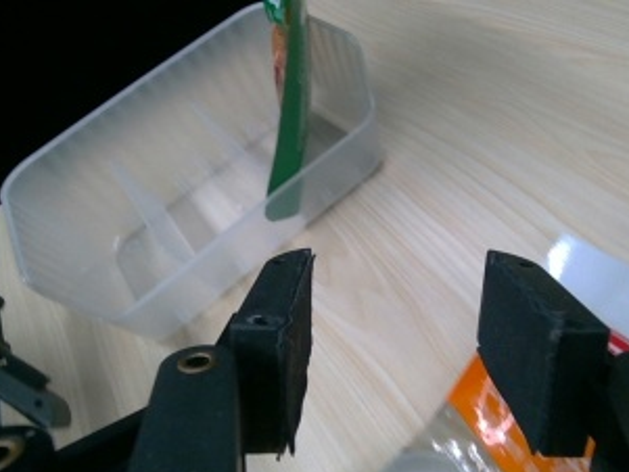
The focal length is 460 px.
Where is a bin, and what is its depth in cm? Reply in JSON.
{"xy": [182, 220], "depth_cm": 37.4}
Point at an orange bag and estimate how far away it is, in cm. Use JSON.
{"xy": [494, 416], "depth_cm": 18.7}
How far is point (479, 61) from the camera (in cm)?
37.4
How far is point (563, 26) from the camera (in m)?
0.367
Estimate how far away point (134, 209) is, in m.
0.374
